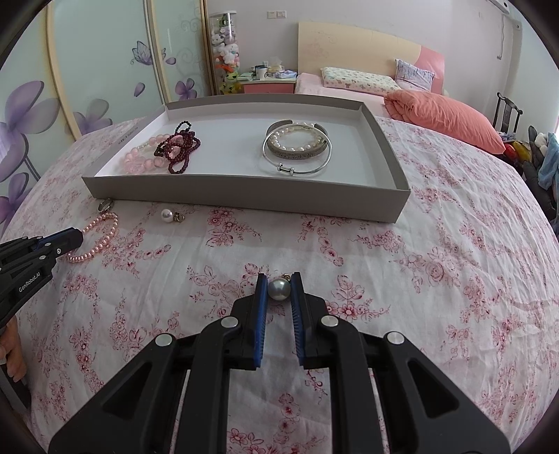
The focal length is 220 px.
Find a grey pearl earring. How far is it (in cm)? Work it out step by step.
Pixel: (278, 289)
Edge pixels: (279, 276), (279, 300)
Size in the image = 300 − 276 = 24 px
True size ≈ 1.4 cm
Depth = focal length × true size ÷ size in the image = 220 × 1.4 ÷ 24 = 12.8 cm
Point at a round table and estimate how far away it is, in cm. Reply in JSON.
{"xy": [454, 279], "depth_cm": 12.2}
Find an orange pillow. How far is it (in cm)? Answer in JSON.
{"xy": [447, 117], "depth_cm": 72.6}
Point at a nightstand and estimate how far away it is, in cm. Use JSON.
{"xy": [269, 82], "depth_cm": 154.1}
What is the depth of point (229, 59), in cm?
149.3
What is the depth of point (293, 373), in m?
0.096
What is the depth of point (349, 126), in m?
0.269
